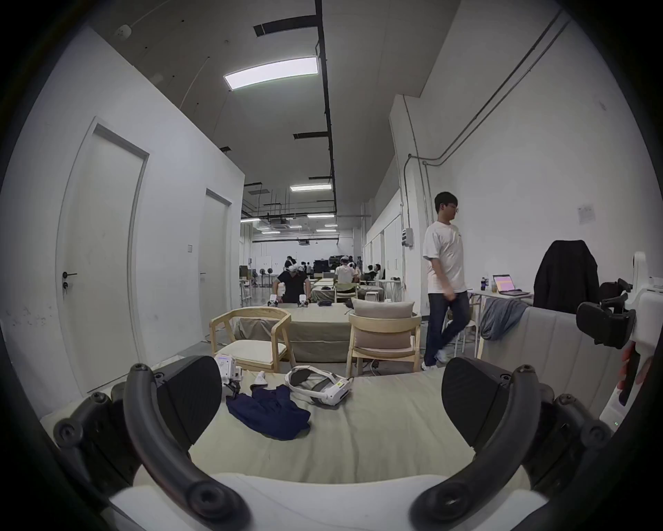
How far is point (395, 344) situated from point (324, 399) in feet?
2.568

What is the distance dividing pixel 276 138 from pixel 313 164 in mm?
2194

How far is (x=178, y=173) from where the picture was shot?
70.48 inches

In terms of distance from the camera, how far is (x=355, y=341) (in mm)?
1426

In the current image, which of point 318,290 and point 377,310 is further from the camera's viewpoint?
point 318,290

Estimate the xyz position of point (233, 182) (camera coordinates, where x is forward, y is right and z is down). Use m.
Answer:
(3.263, -1.886, -1.606)

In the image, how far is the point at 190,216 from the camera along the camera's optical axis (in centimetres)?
215.0

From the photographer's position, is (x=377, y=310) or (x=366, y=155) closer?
(x=377, y=310)

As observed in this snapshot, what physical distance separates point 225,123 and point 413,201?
554.0cm

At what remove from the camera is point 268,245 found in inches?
318.36

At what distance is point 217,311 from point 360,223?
6.618 m

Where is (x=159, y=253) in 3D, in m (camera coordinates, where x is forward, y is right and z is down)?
(1.642, -1.926, -0.142)

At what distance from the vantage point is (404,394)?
727mm

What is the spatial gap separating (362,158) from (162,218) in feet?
22.913

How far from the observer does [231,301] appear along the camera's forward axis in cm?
328.1

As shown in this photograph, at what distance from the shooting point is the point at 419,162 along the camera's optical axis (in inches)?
137.68

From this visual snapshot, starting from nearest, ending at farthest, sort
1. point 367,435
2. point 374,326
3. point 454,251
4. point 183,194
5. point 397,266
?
point 367,435 → point 374,326 → point 454,251 → point 183,194 → point 397,266

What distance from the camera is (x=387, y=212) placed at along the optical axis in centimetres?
581.5

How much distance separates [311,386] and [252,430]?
33.4 cm

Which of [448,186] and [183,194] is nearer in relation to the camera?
[183,194]

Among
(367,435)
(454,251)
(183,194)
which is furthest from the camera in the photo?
(183,194)

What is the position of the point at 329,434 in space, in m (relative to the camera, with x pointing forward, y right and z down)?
(0.512, -0.008, 0.572)

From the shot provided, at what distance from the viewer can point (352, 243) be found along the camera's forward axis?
8.057 metres
